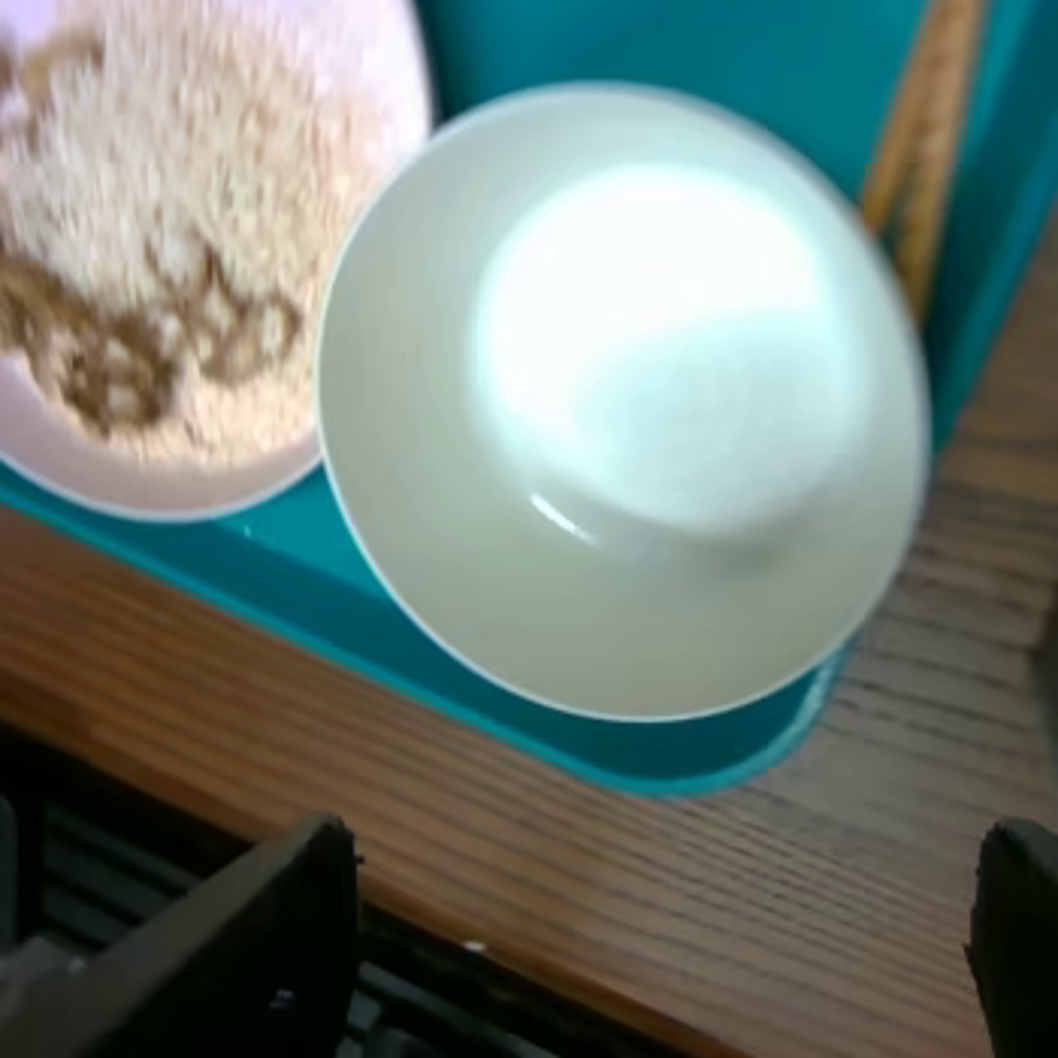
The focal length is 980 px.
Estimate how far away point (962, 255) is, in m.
0.193
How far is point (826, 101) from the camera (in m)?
0.197
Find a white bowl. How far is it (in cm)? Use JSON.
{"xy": [621, 379], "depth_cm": 21.3}
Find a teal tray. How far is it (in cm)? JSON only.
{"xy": [775, 43], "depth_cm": 19.6}
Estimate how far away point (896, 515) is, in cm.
17.3
